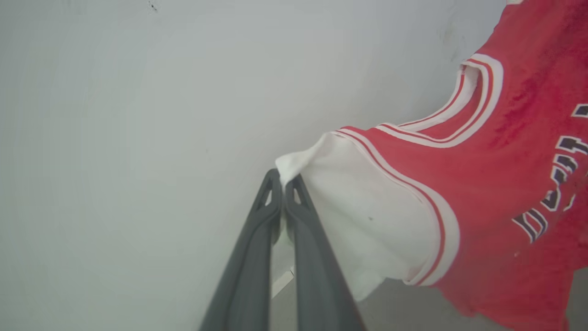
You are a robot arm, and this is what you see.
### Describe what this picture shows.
A dark two-fingered gripper pinches the edge of a red and white sports-style garment with dark lettering, in front of a plain pale wall.

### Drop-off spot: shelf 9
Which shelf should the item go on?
Shelf 9

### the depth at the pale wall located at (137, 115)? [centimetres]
Approx. 30.7 cm

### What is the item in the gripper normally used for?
It is normally worn as clothing.

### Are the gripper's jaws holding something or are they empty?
They are holding a piece of fabric between their tips.

